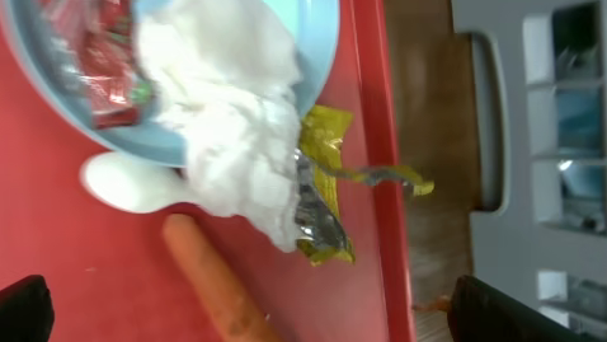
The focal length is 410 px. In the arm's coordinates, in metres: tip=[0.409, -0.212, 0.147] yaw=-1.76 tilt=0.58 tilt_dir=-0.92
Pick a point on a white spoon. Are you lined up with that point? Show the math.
White spoon: at (140, 187)
Going straight down, the gripper lands at: (147, 203)
Offset right in the picture ≈ -0.004 m
Offset up in the picture ≈ 0.009 m
Picture right, in the arm's axes = (cos(yaw), sin(yaw)) = (cos(-1.76), sin(-1.76)) = (-0.188, -0.982)
Picture up, in the arm's axes = (-sin(yaw), cos(yaw)) = (0.982, -0.188)
Move = offset right * picture right + offset up * picture up = -0.004 * (-0.188, -0.982) + 0.009 * (0.982, -0.188) = (0.010, 0.002) m
New position = tip + move = (0.409, -0.212) + (0.010, 0.002) = (0.419, -0.210) m
Distance to move = sqrt(0.010^2 + 0.002^2) = 0.010 m
Lined up (within 0.02 m)? 0.010 < 0.02, so yes
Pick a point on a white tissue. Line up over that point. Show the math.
White tissue: at (216, 41)
Going straight down, the gripper lands at: (147, 203)
Offset right in the picture ≈ 0.026 m
Offset up in the picture ≈ 0.083 m
Picture right, in the arm's axes = (cos(yaw), sin(yaw)) = (cos(-1.76), sin(-1.76)) = (-0.188, -0.982)
Picture up, in the arm's axes = (-sin(yaw), cos(yaw)) = (0.982, -0.188)
Move = offset right * picture right + offset up * picture up = 0.026 * (-0.188, -0.982) + 0.083 * (0.982, -0.188) = (0.077, -0.041) m
New position = tip + move = (0.409, -0.212) + (0.077, -0.041) = (0.486, -0.253) m
Distance to move = sqrt(0.077^2 + (-0.041)^2) = 0.087 m
Lined up before moving (within 0.02 m)? 0.087 >= 0.02, so no
